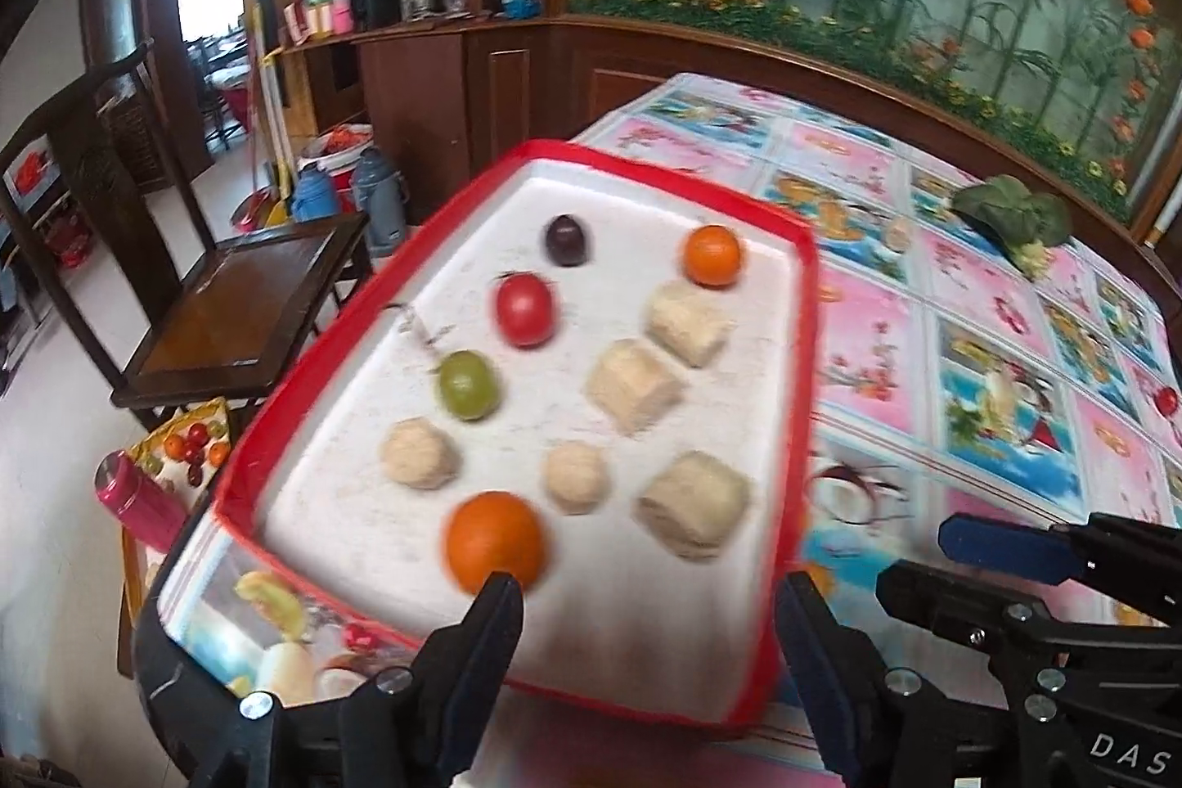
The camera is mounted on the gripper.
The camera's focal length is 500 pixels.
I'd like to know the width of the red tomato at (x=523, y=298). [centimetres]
2.6 centimetres.
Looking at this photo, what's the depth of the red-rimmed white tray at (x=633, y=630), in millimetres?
162 millimetres.
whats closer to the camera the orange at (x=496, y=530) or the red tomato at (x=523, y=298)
The orange.
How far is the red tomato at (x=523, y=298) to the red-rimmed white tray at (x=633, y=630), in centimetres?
14.1 centimetres.
